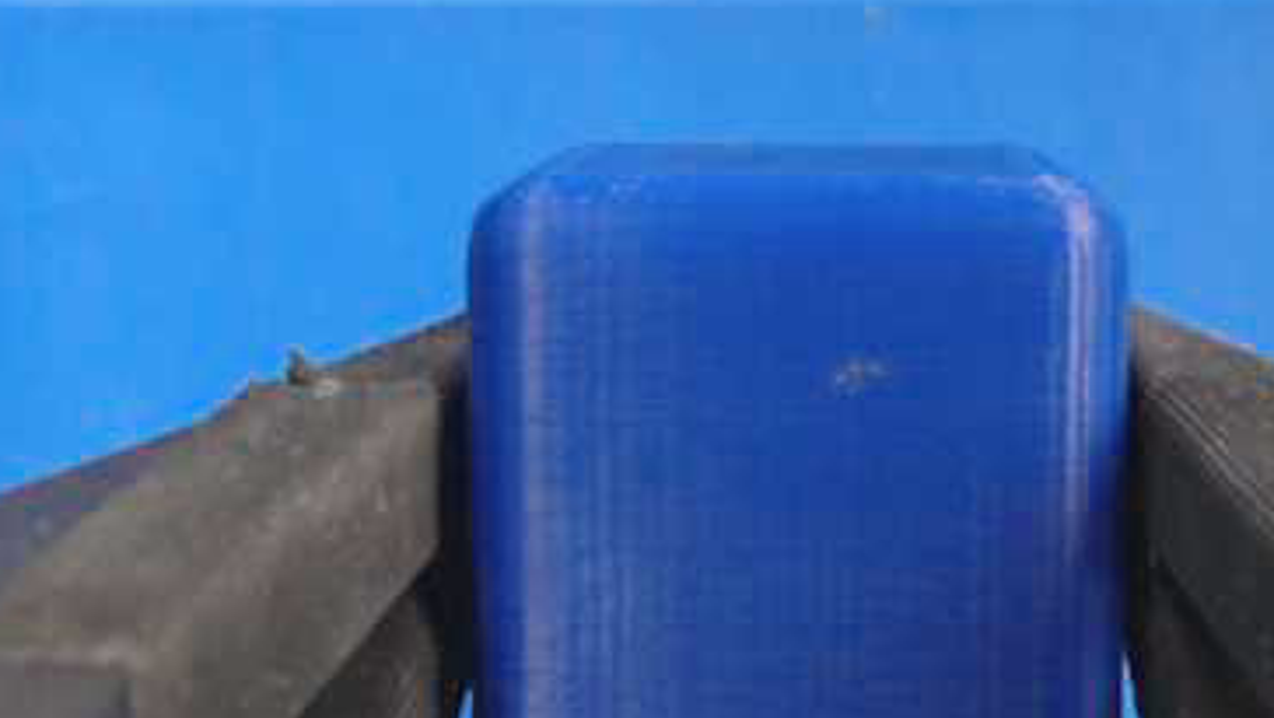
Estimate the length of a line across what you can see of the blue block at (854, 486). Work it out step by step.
Physical size ≈ 4.0 cm
Edges: (474, 486), (1118, 486)
Apparent size = 1118 − 474 = 644 px
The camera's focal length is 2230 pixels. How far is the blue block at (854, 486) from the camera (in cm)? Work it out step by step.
Distance = focal length × physical size / apparent size = 2230 × 4.0 / 644 = 13.9 cm
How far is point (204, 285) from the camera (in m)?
0.364
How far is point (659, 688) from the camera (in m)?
0.137
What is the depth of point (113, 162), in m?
0.365
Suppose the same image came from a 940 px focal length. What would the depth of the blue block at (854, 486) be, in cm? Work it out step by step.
Distance = focal length × physical size / apparent size = 940 × 4.0 / 644 = 5.8 cm
